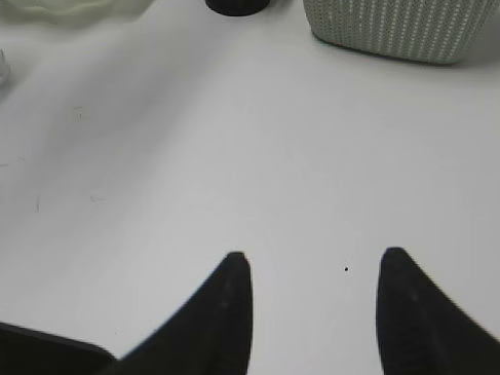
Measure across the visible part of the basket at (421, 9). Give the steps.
Physical size ≈ 17.8 cm
Edge pixels: (305, 10), (494, 10)
Apparent size = 494 - 305 = 189 px
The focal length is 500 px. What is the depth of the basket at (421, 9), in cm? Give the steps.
Distance = focal length × physical size / apparent size = 500 × 17.8 / 189 = 47.1 cm
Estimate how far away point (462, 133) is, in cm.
45.3
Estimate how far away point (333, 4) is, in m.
0.479
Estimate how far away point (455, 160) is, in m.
0.434
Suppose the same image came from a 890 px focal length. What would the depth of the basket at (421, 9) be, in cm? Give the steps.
Distance = focal length × physical size / apparent size = 890 × 17.8 / 189 = 83.8 cm
